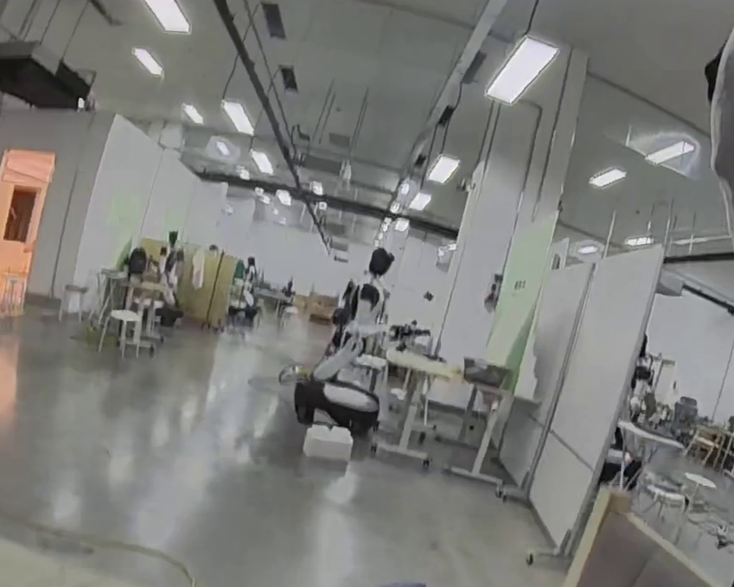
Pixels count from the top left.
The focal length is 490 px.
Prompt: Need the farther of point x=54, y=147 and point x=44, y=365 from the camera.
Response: point x=54, y=147

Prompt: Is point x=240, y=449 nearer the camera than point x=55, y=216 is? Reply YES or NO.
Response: YES

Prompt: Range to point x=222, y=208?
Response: roughly 23.7 feet

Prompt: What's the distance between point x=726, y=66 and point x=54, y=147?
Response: roughly 25.4 feet

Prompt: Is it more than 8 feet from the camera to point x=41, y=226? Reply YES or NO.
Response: YES

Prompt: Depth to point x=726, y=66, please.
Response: roughly 1.9 feet

